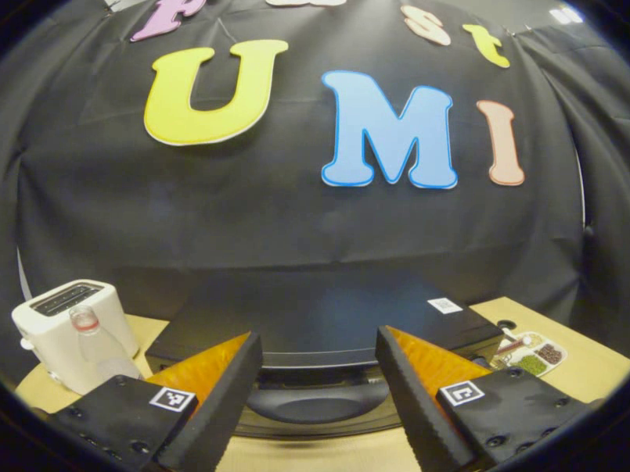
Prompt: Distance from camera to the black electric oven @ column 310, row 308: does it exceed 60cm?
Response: no

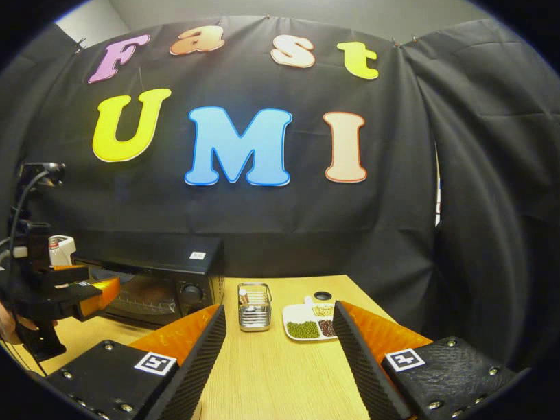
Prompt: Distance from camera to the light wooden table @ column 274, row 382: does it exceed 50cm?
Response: no

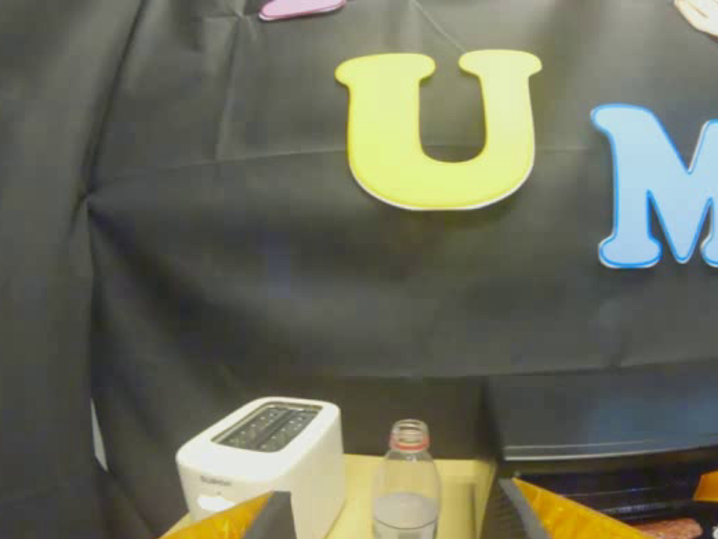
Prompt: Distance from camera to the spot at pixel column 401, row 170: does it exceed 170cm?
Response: no

